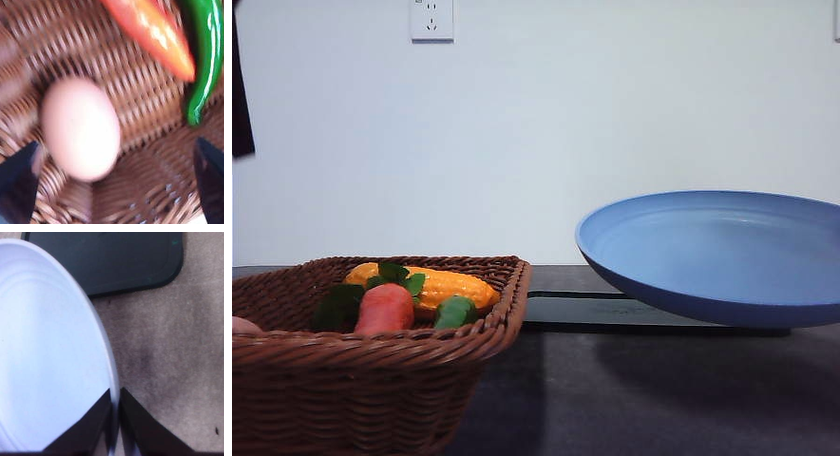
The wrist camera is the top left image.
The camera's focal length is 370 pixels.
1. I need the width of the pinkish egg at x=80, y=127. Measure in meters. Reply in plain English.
0.04 metres or so.
